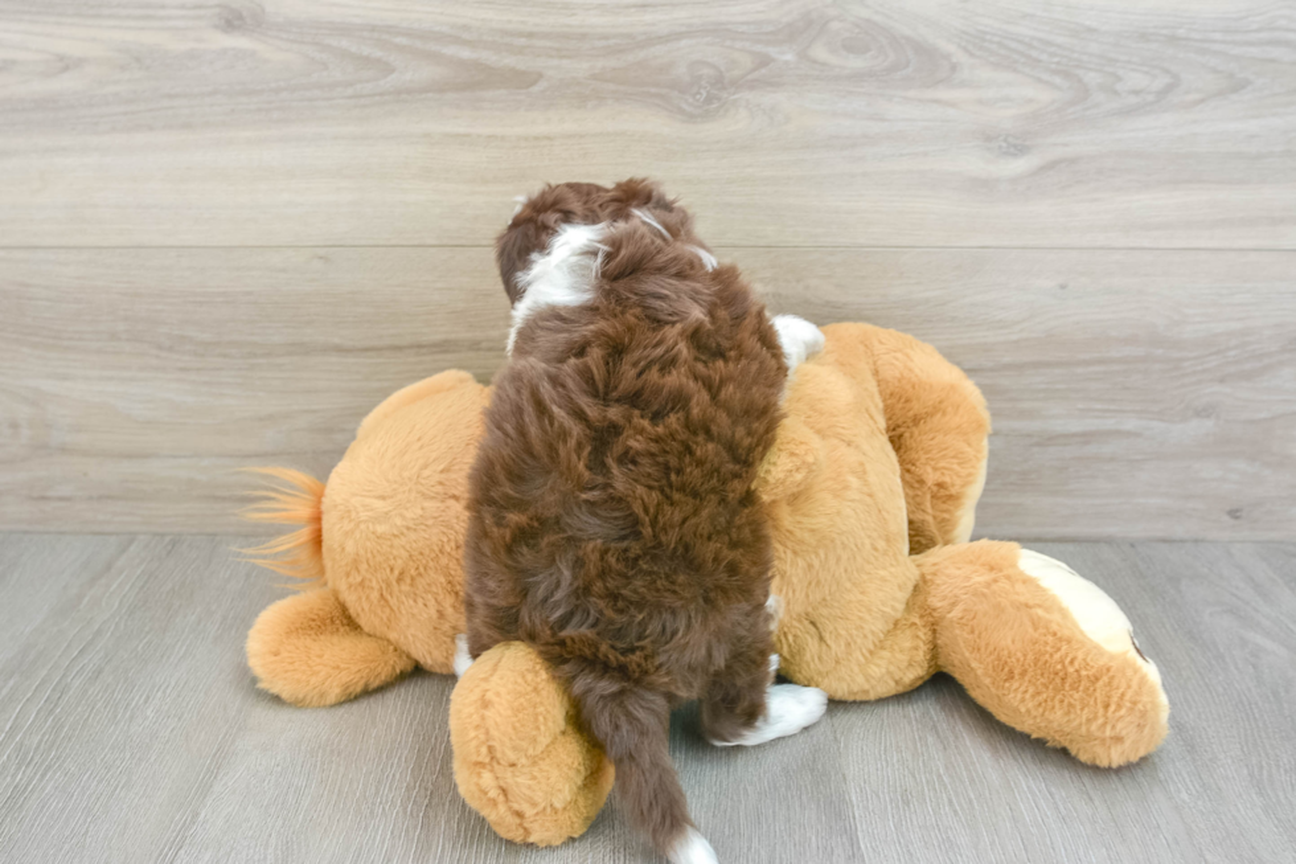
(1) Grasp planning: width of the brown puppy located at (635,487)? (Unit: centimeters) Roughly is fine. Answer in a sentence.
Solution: The physical width of the brown puppy located at (635,487) comes out to 16 centimeters.
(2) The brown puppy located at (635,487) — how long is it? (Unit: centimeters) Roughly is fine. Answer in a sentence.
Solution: From one end to the other, the brown puppy located at (635,487) is roughly 36 centimeters.
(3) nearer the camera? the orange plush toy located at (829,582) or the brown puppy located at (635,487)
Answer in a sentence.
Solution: Weighing the orange plush toy located at (829,582) against the brown puppy located at (635,487) for camera distance, the nearer is the brown puppy.
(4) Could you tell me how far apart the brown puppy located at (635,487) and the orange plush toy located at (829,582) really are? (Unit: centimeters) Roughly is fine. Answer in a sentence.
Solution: Going straight from the brown puppy located at (635,487) to the orange plush toy located at (829,582) covers 18 centimeters.
